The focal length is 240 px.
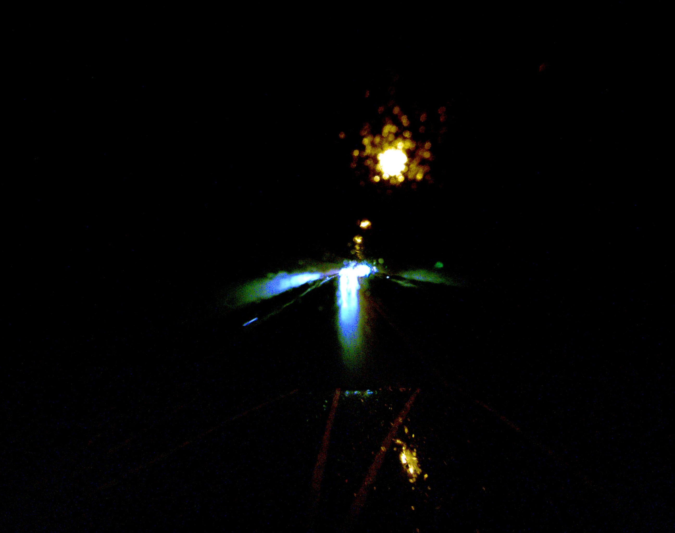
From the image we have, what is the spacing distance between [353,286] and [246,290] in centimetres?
1105

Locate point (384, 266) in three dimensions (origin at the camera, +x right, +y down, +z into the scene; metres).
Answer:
(8.84, -0.54, 46.14)

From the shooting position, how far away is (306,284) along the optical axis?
69.1 feet

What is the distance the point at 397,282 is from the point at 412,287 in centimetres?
518

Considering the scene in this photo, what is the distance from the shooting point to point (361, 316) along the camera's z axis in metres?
7.97

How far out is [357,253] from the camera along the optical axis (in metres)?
59.3

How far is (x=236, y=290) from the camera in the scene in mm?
8380

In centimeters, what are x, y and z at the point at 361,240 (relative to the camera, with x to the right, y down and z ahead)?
(296, -375, 3065)

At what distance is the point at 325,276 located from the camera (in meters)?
36.6

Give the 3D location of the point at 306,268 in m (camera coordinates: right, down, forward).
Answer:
(-3.16, -0.08, 23.55)

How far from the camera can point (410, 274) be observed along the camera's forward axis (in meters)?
23.8

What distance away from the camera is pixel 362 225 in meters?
19.5

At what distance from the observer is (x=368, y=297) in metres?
12.4

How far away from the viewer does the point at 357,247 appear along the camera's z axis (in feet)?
139
